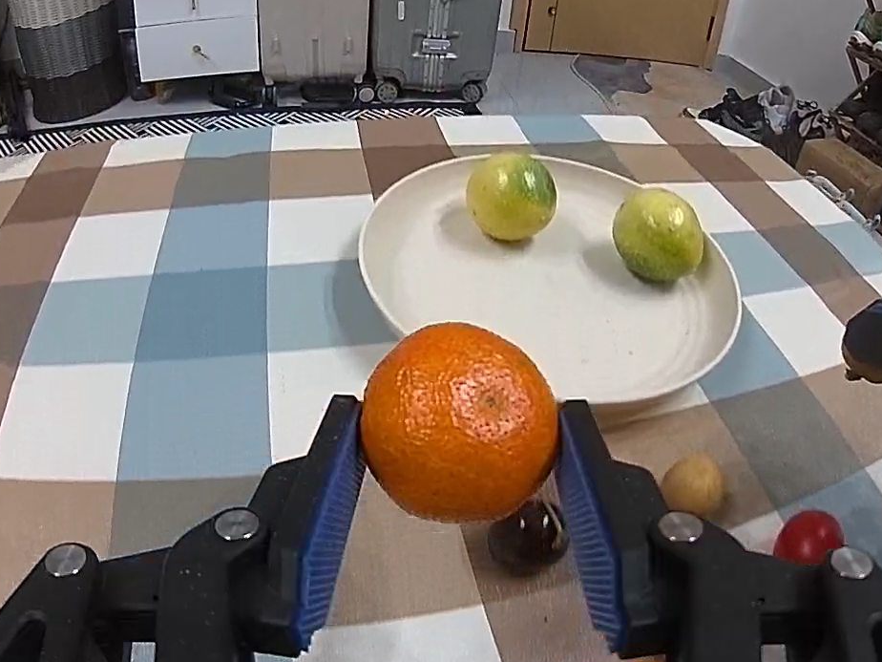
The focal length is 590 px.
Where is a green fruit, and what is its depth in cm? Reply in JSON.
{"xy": [509, 194], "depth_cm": 38.5}
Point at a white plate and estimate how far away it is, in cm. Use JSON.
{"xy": [609, 336], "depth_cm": 34.9}
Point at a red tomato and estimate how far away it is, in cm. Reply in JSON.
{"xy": [810, 535], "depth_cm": 21.3}
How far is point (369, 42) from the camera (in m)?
1.88
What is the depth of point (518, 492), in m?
0.10
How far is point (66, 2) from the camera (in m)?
1.48
